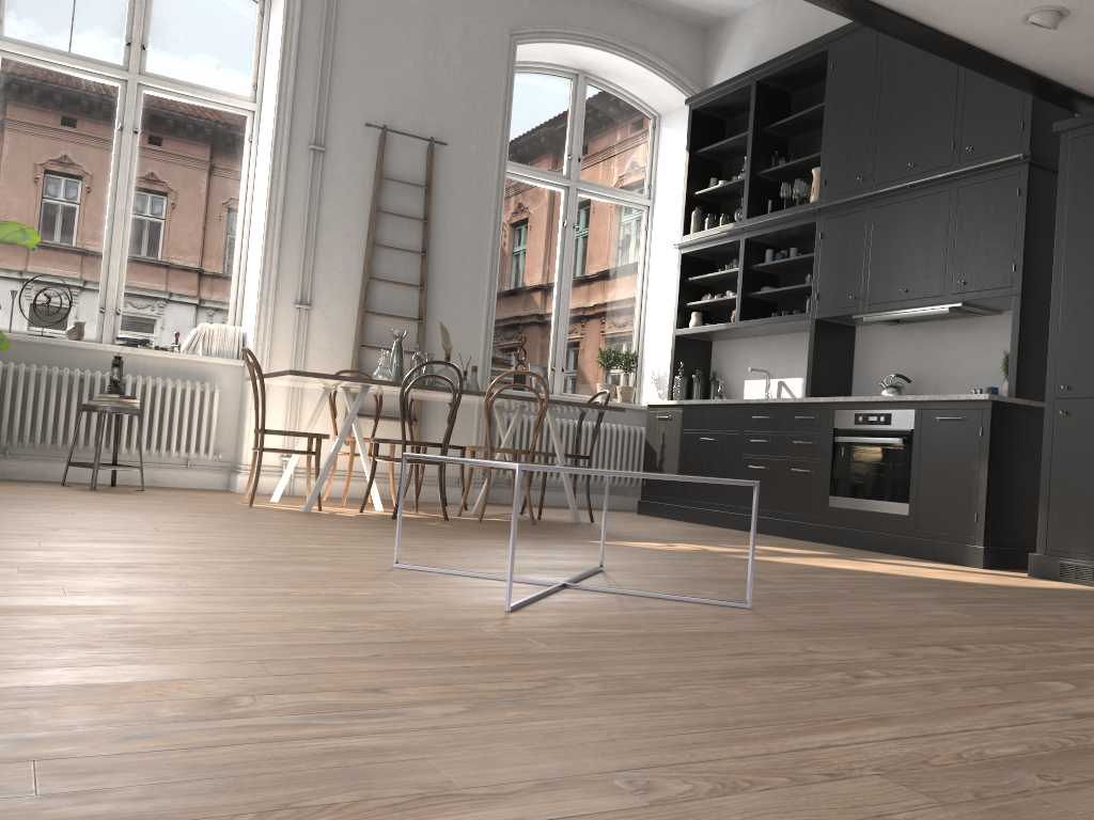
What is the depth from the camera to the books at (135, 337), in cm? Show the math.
Edge pixels: (117, 336), (152, 339)
Real size parallel to the image plane ≈ 24.8 cm
Size in the image = √((152 - 117)² + (339 - 336)²) = 35 px
Focal length ≈ 950 px
Depth = focal length × real size / size in the image = 950 × 24.8 / 35 = 673.1 cm
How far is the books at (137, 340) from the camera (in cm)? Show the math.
Edge pixels: (116, 338), (153, 342)
Real size parallel to the image plane ≈ 26.4 cm
Size in the image = √((153 - 116)² + (342 - 338)²) = 37 px
Depth = focal length × real size / size in the image = 950 × 26.4 / 37 = 677.8 cm
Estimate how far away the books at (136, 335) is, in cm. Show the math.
Edge pixels: (117, 334), (154, 337)
Real size parallel to the image plane ≈ 25.8 cm
Size in the image = √((154 - 117)² + (337 - 334)²) = 37 px
Depth = focal length × real size / size in the image = 950 × 25.8 / 37 = 662.4 cm
